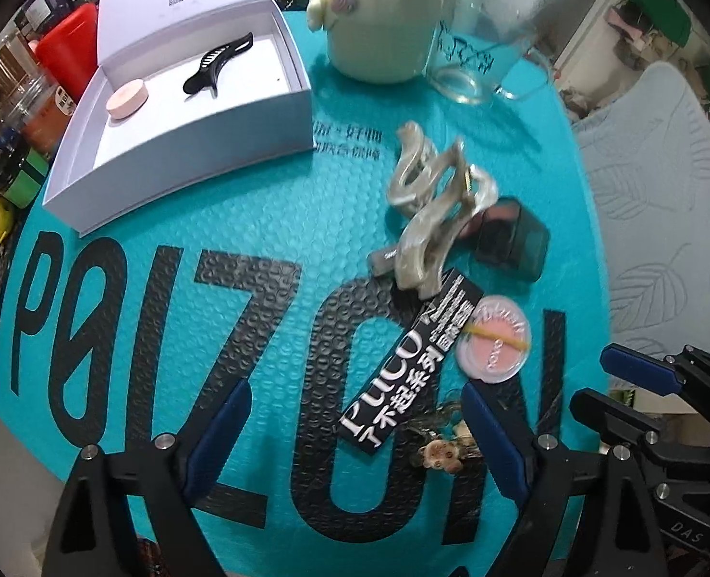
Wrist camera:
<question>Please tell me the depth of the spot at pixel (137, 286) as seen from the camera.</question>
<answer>0.169 m</answer>
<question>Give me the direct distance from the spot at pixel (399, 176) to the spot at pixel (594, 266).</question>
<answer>0.197 m</answer>
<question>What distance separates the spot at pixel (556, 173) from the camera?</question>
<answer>0.226 m</answer>
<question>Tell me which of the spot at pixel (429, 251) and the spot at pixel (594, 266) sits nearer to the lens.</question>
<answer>The spot at pixel (429, 251)</answer>
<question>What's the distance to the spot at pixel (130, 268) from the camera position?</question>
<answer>0.171 m</answer>
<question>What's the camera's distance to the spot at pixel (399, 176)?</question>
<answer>0.171 m</answer>
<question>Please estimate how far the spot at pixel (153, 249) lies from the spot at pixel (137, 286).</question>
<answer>0.029 m</answer>
